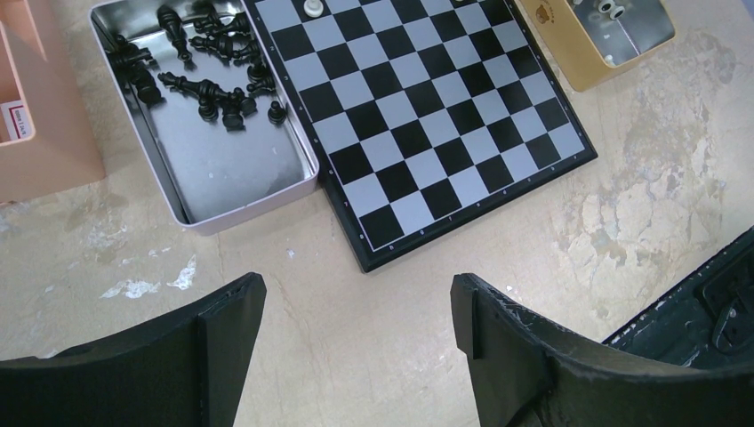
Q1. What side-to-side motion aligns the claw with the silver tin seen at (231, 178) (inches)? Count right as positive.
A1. -4.9

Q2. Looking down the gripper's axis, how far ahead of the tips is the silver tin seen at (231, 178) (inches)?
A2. 6.7

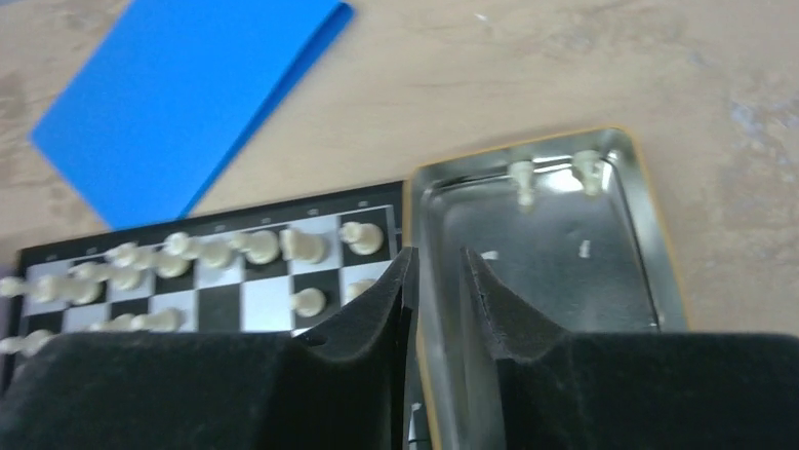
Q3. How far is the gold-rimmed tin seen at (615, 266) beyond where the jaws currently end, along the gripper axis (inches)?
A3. 1.9

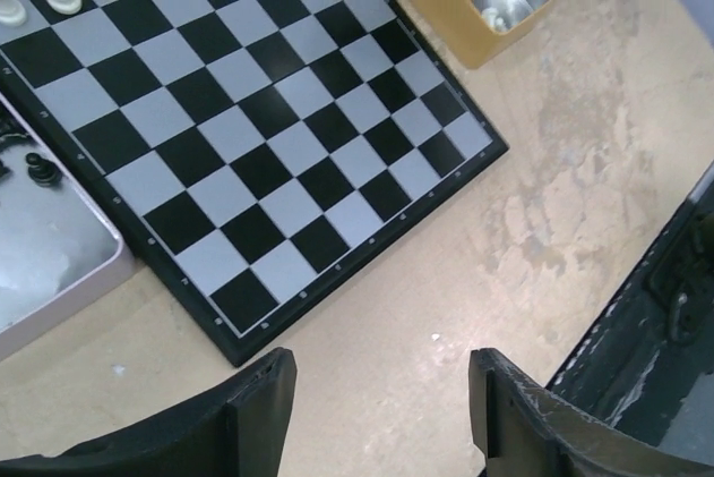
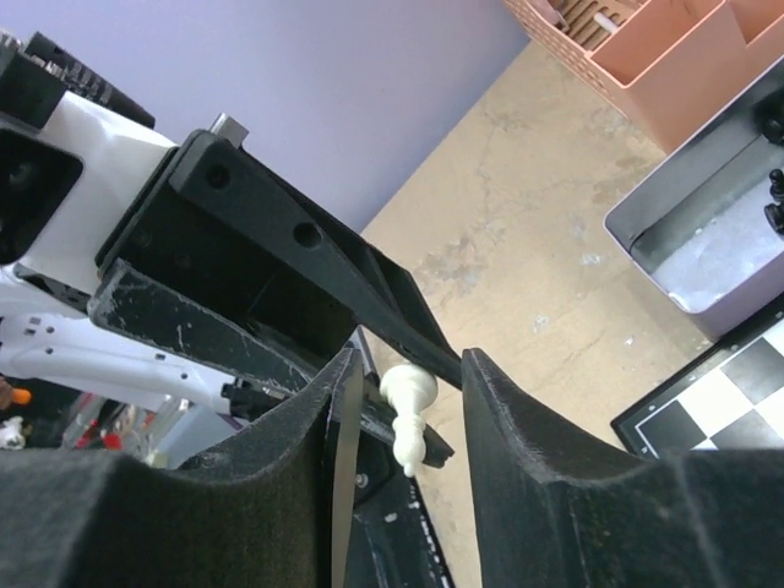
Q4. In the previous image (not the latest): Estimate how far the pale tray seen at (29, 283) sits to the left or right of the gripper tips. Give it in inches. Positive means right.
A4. -8.5

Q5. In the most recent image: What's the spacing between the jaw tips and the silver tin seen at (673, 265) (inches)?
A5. 12.6

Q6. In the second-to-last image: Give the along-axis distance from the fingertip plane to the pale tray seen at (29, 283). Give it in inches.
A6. 4.1

